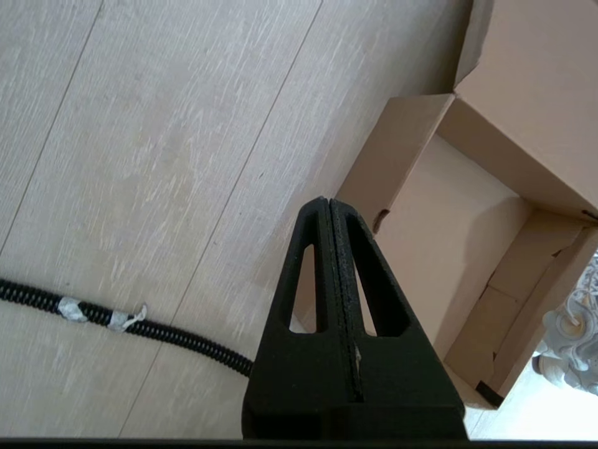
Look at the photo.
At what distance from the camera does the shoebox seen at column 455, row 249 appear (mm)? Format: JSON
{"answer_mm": 640}

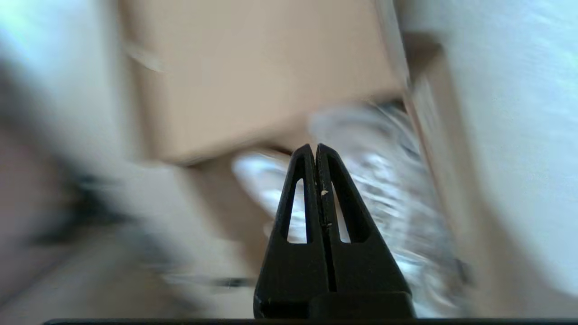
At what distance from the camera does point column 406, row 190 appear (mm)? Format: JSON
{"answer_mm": 262}

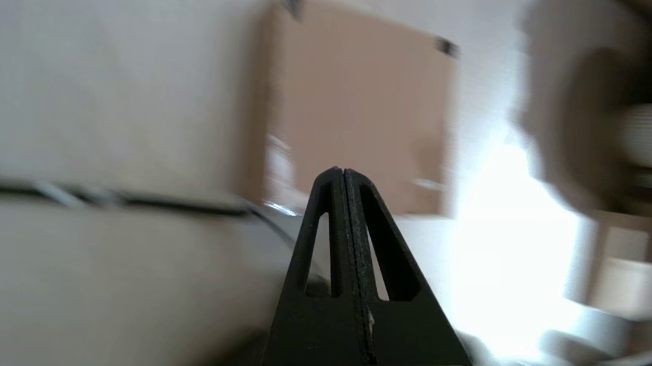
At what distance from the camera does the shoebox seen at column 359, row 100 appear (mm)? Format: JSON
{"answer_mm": 630}

